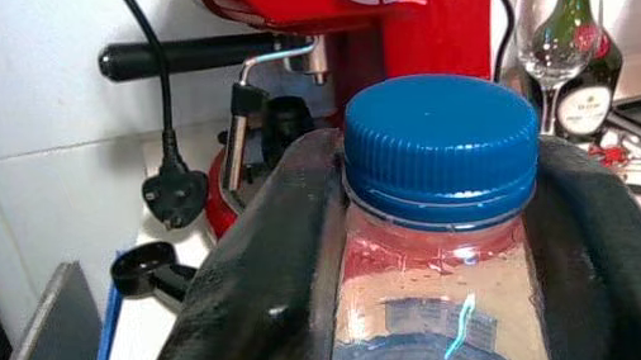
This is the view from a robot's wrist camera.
measured depth of the blue cap at x=440, y=145: 69 mm
gripper opening for the blue cap at x=440, y=145: 29 mm
